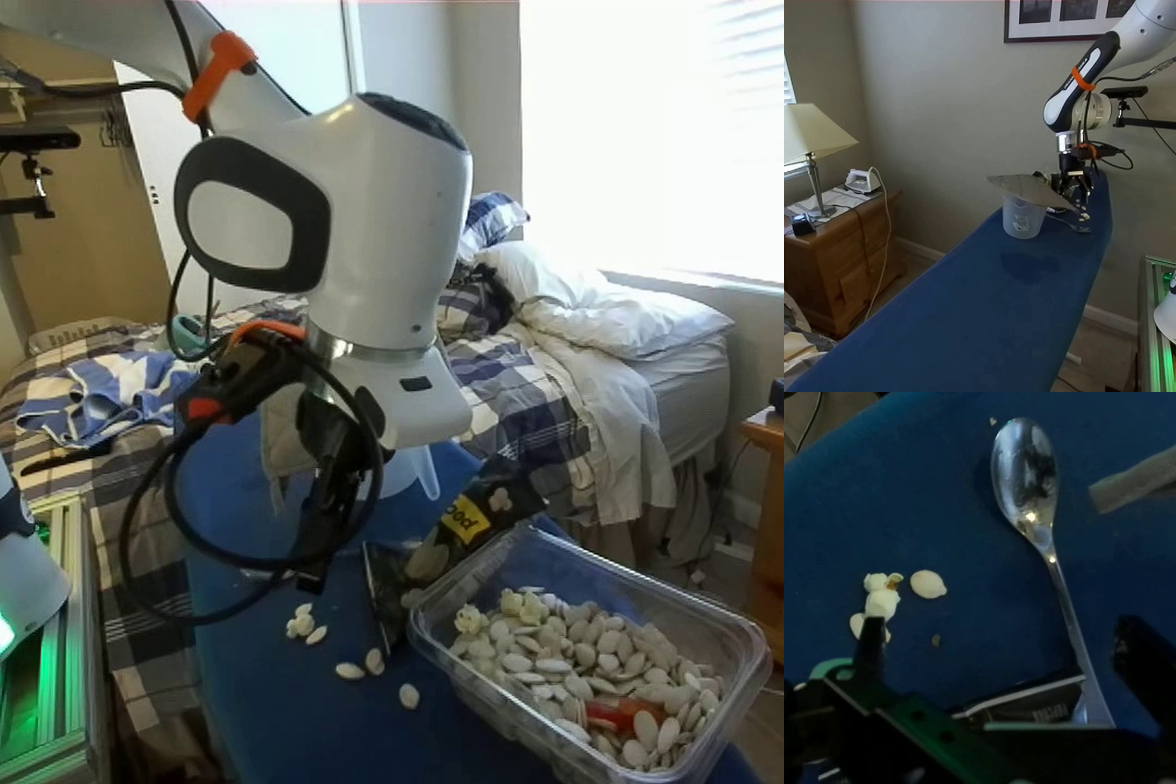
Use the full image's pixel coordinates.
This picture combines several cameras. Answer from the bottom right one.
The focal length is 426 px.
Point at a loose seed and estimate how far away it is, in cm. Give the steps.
Location: (928, 584)
Edge pixels: (921, 570), (933, 599)
Size in pixels = √((933 − 921)² + (599 − 570)²) = 31 px
Physical size ≈ 1.5 cm
Depth = focal length × physical size ÷ size in pixels = 426 × 1.5 ÷ 31 = 20.6 cm
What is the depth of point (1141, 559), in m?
0.216
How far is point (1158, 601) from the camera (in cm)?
21.6
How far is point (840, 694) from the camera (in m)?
0.107
